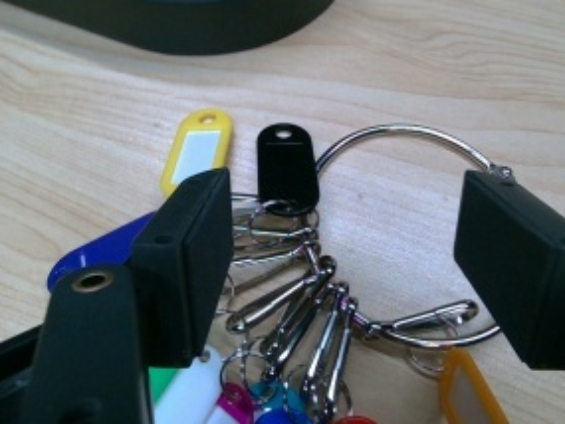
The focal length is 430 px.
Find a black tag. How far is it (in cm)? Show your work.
Position in the image: (288, 189)
Edge pixels: (258, 169), (314, 169)
Span in pixels = 314 − 258 = 56 px
True span ≈ 2.0 cm
Depth = focal length × true span ÷ span in pixels = 430 × 2.0 ÷ 56 = 15.4 cm
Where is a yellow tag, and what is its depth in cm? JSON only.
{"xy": [205, 131], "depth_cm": 16.7}
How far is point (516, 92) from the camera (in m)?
0.190
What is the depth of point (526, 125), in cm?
18.2
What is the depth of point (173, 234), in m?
0.072
